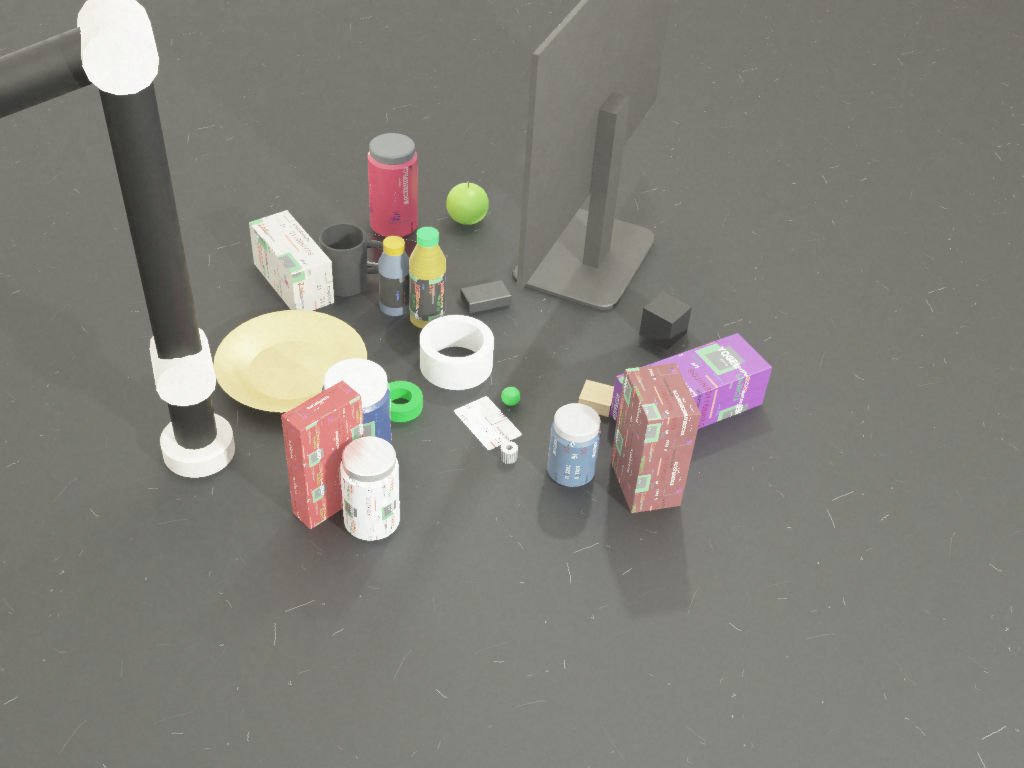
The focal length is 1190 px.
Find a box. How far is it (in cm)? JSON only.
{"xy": [320, 450], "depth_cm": 137.4}
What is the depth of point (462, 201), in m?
1.869
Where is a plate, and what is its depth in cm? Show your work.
Pixel: (283, 357)
Edge pixels: (224, 390), (344, 322)
Apparent size = √((344 - 224)² + (390 - 322)²) = 138 px
True size ≈ 20.1 cm
Depth = focal length · true size / apparent size = 1190 · 20.1 / 138 = 173.3 cm
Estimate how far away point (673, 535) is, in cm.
146.8
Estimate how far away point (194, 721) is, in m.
1.252
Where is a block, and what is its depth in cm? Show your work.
Pixel: (486, 296)
Edge pixels: (463, 301), (508, 292)
Apparent size = √((508 - 463)² + (301 - 292)²) = 46 px
True size ≈ 6.9 cm
Depth = focal length · true size / apparent size = 1190 · 6.9 / 46 = 178.5 cm
